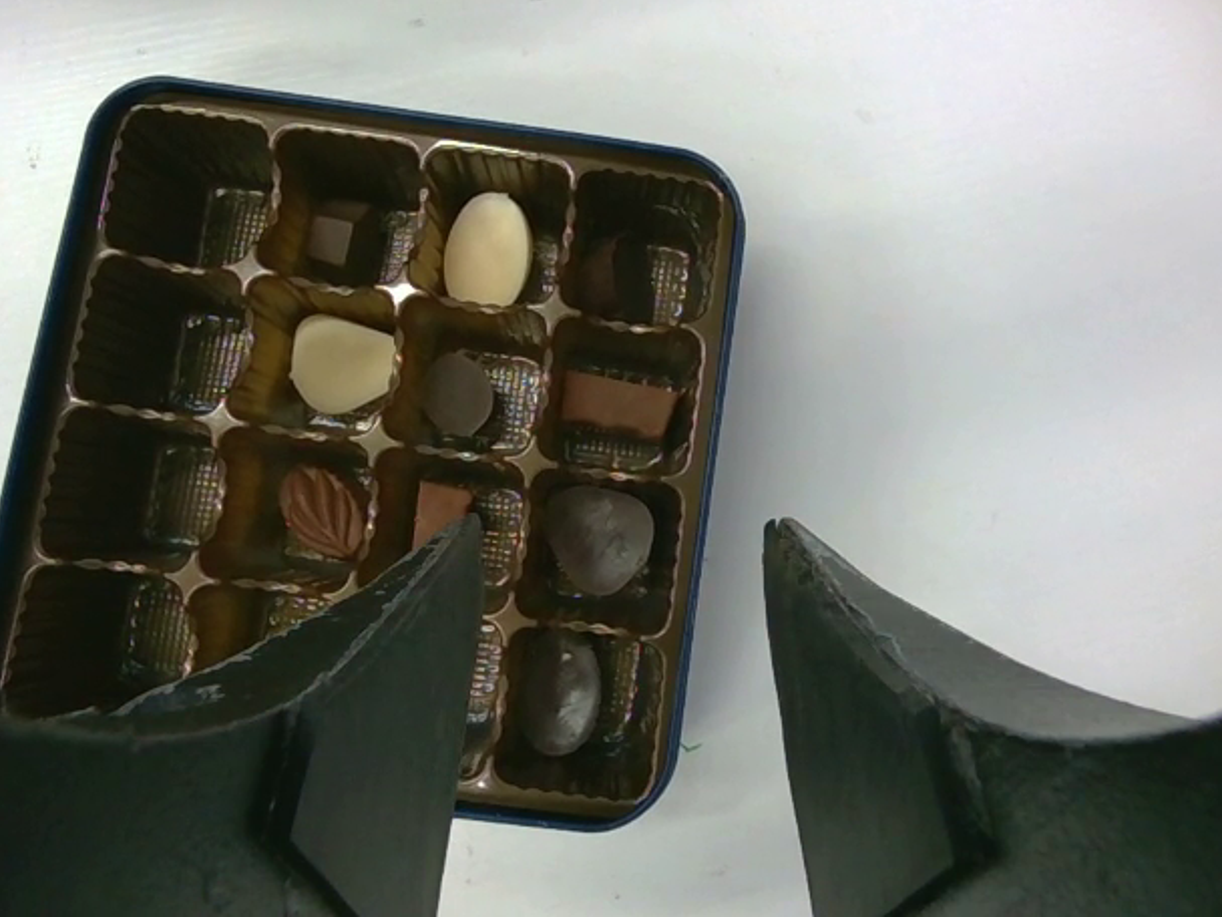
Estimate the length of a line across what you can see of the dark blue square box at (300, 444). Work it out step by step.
Real span ≈ 18.3 cm
Edge pixels: (23, 404), (707, 504)
Apparent span = √((707 − 23)² + (504 − 404)²) = 691 px
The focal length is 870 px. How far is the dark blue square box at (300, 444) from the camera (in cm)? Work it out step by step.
Depth = focal length × real span / apparent span = 870 × 18.3 / 691 = 23.0 cm
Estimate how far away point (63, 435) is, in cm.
23.1
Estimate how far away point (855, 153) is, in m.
0.30
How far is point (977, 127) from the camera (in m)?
0.30
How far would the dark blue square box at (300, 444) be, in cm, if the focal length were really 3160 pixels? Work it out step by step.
Depth = focal length × real span / apparent span = 3160 × 18.3 / 691 = 83.7 cm
